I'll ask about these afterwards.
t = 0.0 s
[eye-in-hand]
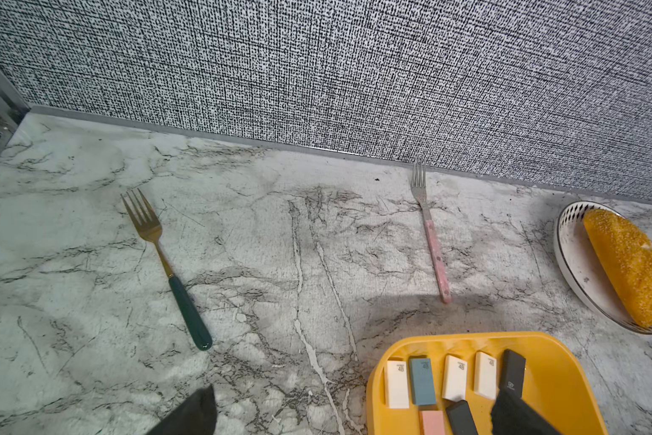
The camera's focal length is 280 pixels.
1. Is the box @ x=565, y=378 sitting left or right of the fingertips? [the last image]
Right.
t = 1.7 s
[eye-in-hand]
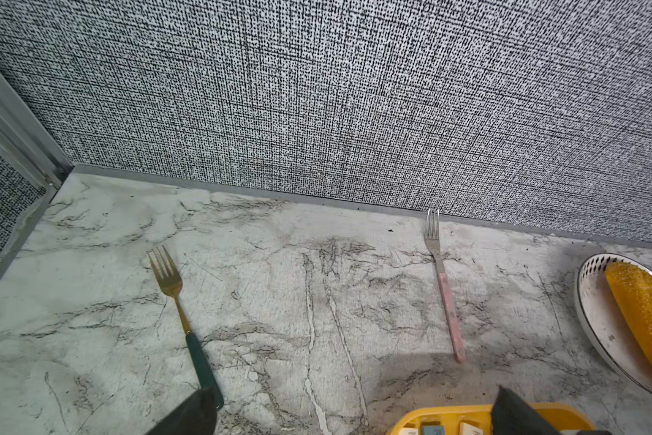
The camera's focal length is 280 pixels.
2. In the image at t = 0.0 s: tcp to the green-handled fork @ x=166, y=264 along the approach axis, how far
About 20.6 cm.
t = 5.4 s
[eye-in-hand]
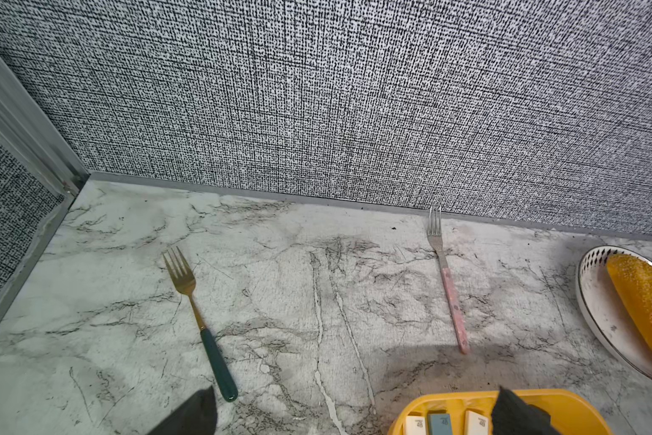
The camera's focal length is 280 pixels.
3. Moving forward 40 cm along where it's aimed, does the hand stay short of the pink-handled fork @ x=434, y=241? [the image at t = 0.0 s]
No.
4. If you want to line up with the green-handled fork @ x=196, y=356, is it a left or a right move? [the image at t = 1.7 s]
Left.
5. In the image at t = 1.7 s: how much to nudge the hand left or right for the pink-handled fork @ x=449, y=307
13.9 cm to the right.
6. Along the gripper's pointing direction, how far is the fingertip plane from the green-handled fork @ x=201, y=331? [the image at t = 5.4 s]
About 18.6 cm.
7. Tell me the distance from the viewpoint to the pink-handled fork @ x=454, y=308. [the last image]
About 39.5 cm.
